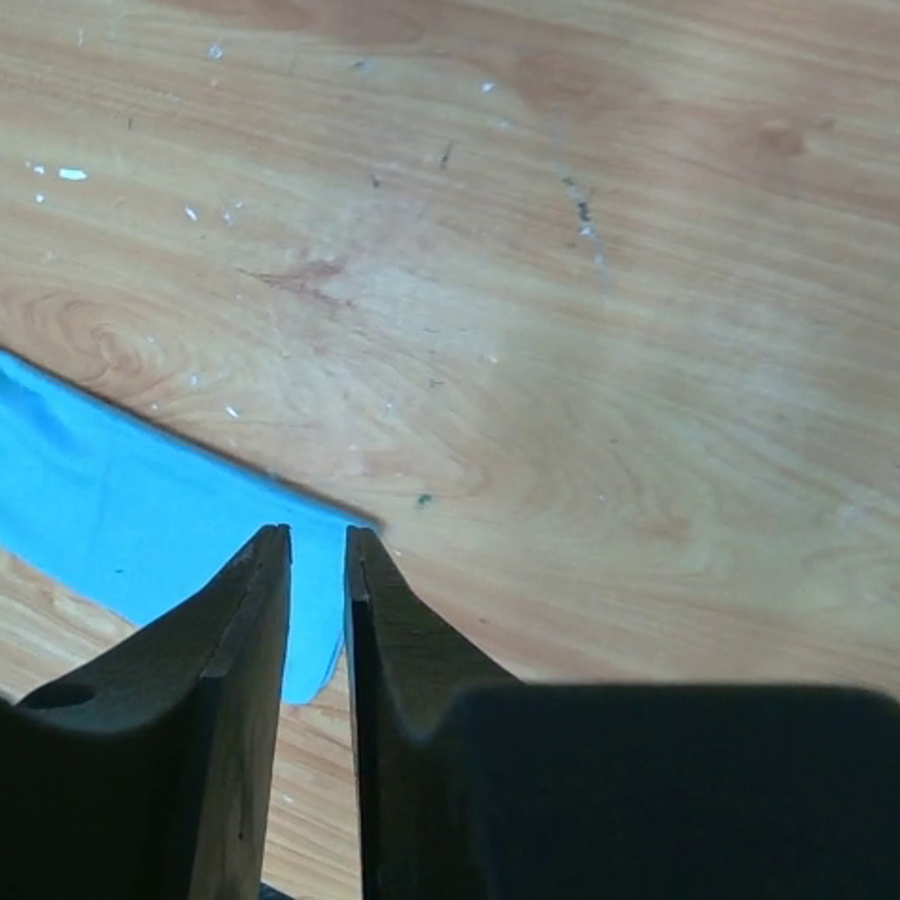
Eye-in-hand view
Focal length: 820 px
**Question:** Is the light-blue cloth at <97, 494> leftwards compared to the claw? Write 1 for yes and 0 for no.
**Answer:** 1

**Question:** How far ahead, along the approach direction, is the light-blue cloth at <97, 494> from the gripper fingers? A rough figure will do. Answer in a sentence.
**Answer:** The remaining forward travel before the fingers are even with the light-blue cloth at <97, 494> is 0.07 m.

